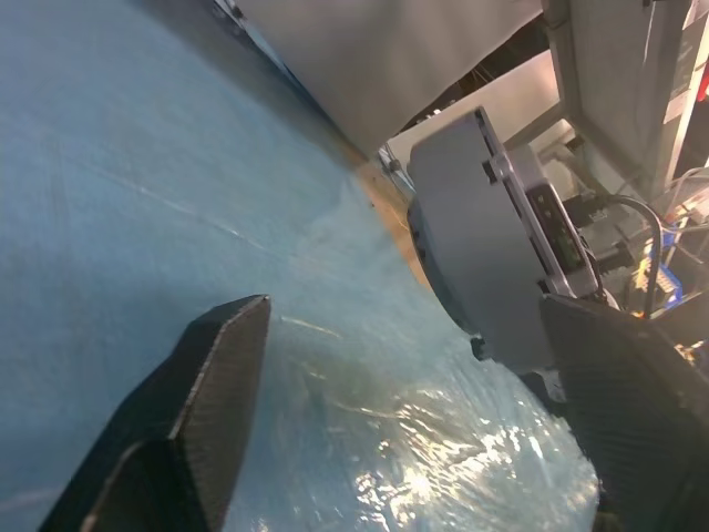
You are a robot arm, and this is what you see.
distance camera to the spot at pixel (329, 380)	25.9 centimetres
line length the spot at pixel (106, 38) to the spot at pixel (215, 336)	32.7 centimetres
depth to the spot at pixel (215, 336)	7.4 centimetres
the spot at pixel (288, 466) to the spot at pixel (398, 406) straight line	14.2 centimetres
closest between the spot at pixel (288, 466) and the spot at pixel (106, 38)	the spot at pixel (288, 466)
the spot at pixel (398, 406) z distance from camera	31.7 centimetres
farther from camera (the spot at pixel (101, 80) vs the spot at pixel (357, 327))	the spot at pixel (357, 327)
